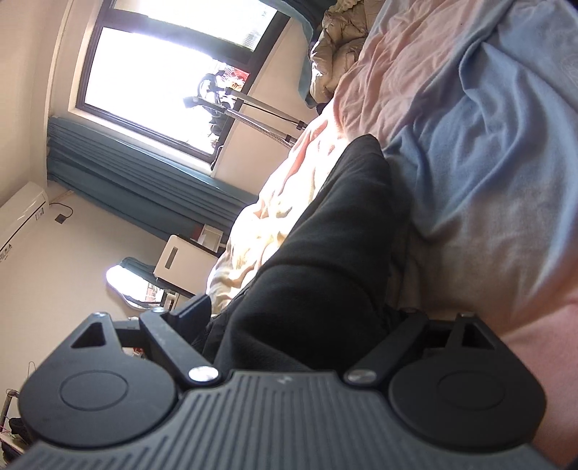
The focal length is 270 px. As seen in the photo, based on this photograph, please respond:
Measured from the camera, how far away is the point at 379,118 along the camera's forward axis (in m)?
0.30

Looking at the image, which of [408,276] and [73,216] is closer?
[408,276]

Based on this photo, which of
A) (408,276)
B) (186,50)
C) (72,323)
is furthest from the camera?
(186,50)

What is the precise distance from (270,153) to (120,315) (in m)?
1.49

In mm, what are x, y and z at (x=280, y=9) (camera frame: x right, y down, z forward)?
(-12, -1240, 1122)

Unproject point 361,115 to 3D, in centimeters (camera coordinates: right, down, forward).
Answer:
(11.2, -16.8, 35.0)

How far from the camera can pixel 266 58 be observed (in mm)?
1436

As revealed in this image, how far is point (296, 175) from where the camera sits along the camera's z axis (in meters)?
0.45

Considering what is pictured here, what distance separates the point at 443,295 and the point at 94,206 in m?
2.52

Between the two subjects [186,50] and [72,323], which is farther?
[186,50]

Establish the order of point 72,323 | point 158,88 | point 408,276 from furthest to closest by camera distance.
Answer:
point 158,88 > point 72,323 > point 408,276

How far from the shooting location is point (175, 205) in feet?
6.38

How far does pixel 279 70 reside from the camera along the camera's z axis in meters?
1.45

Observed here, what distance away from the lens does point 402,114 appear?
249 millimetres

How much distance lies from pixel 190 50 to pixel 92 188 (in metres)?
1.38

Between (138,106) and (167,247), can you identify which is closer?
(167,247)

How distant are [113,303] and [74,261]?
461 millimetres

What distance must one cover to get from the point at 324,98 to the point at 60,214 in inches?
85.16

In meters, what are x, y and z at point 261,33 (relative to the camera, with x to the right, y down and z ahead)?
(-0.139, -1.282, 1.383)

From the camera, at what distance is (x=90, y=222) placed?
1.83 m

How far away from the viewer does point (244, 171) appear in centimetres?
186.0

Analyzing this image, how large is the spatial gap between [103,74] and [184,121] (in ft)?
2.81

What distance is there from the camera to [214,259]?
1597 millimetres
